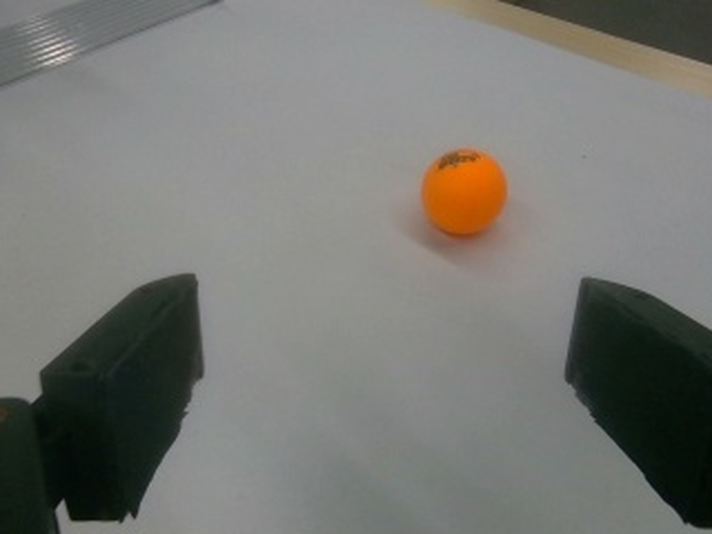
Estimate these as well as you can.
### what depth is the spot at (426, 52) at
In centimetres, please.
I'd say 37.1 centimetres.

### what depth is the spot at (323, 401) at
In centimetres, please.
I'd say 19.0 centimetres.

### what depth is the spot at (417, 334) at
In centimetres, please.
I'd say 21.0 centimetres.

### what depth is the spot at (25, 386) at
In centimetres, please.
I'd say 19.2 centimetres.

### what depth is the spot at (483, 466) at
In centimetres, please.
I'd say 17.5 centimetres.

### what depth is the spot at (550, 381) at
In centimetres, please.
I'd say 19.7 centimetres.

